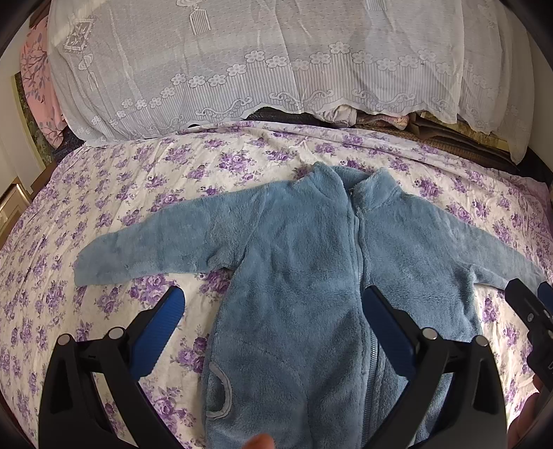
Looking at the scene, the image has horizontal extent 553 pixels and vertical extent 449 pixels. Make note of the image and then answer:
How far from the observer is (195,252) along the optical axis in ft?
0.910

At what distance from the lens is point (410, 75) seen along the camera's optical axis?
364 millimetres

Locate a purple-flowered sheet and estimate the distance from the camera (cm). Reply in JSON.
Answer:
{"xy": [135, 194], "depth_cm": 38.4}

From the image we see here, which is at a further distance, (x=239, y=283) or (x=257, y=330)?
(x=239, y=283)

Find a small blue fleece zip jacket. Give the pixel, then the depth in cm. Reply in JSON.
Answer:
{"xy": [311, 279], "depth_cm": 24.5}

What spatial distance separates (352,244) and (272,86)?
47.0cm

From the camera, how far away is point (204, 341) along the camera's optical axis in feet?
0.690

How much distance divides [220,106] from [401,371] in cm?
66.4

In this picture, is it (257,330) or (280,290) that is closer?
(257,330)

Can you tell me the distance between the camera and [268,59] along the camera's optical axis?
440 millimetres

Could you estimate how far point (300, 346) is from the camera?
19.5 centimetres

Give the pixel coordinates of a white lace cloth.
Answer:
(275, 61)

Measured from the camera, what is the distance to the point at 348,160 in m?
0.399

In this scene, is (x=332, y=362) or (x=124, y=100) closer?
(x=332, y=362)

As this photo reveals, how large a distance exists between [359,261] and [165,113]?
686 millimetres

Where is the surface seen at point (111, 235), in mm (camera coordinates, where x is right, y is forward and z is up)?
(-283, 292, -18)

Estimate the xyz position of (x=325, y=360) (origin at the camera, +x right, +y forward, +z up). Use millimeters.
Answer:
(49, 182, -136)

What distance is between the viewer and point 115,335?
5.7 centimetres

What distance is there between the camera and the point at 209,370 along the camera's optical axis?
17.7cm

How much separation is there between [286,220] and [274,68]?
1.407 ft

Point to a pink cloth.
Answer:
[37,78]
